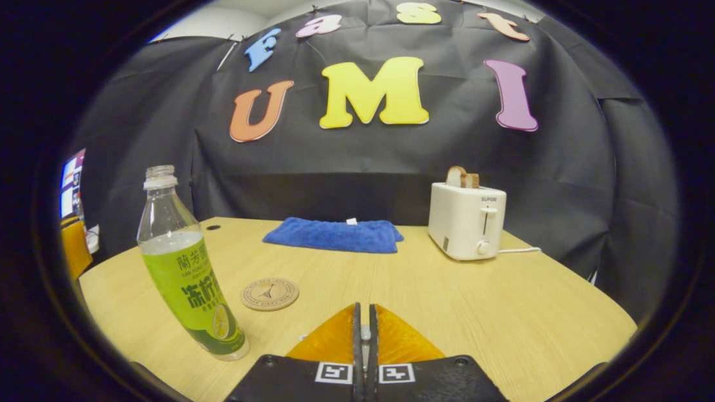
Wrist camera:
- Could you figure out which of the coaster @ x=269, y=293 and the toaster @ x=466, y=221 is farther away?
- The toaster
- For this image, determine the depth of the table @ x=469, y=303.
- 0.238 m
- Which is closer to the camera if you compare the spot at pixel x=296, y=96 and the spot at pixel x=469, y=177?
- The spot at pixel x=469, y=177
